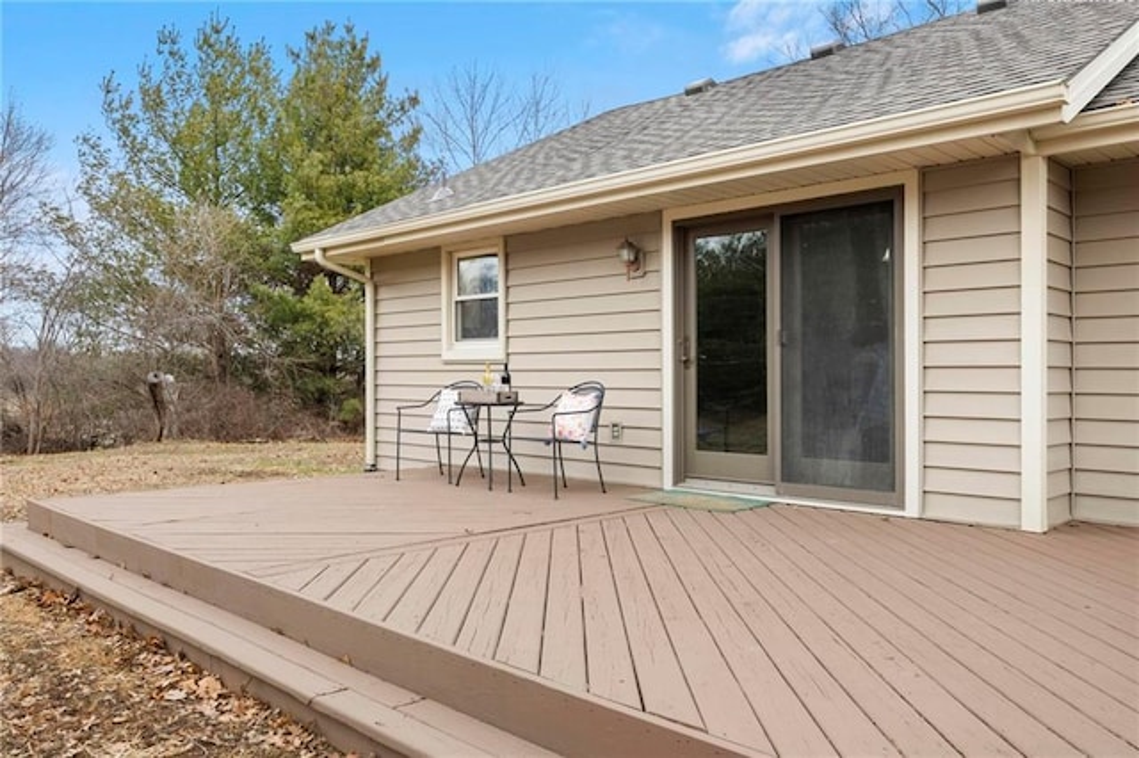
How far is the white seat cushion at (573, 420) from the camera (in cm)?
480.9
